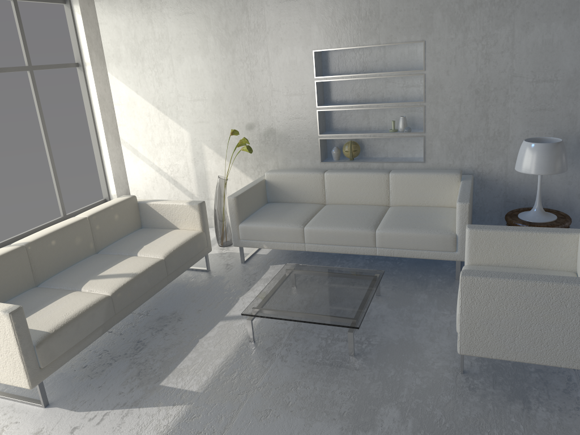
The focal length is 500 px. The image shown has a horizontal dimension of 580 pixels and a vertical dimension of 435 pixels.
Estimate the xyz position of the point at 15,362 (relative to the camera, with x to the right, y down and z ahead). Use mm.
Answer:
(-1378, 728, 2517)

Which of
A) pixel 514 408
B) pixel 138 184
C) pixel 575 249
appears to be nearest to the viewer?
pixel 514 408

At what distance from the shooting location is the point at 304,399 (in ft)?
8.34

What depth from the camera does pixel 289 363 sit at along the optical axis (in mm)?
2845

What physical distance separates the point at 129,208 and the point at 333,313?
2032mm

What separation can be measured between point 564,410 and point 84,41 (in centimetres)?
602

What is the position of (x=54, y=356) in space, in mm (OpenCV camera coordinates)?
(-1245, 734, 2652)

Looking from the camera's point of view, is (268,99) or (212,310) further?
(268,99)

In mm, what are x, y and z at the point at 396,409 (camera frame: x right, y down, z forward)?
(510, 924, 2412)

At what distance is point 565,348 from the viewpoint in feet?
7.63

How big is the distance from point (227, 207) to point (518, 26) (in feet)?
9.12

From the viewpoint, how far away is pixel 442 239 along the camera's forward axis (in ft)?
11.7

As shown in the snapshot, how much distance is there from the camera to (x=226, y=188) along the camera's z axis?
506 cm

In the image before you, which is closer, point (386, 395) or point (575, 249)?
point (386, 395)

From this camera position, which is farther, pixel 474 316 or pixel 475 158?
pixel 475 158

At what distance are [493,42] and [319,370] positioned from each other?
109 inches

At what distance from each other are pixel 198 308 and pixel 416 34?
106 inches

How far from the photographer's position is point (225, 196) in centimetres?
457

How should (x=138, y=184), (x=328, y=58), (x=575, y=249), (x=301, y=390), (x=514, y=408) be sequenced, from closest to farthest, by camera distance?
1. (x=514, y=408)
2. (x=301, y=390)
3. (x=575, y=249)
4. (x=328, y=58)
5. (x=138, y=184)

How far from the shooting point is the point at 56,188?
230 inches

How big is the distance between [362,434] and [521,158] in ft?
7.74

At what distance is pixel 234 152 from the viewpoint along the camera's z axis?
16.1 ft

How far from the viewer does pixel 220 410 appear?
98.9 inches
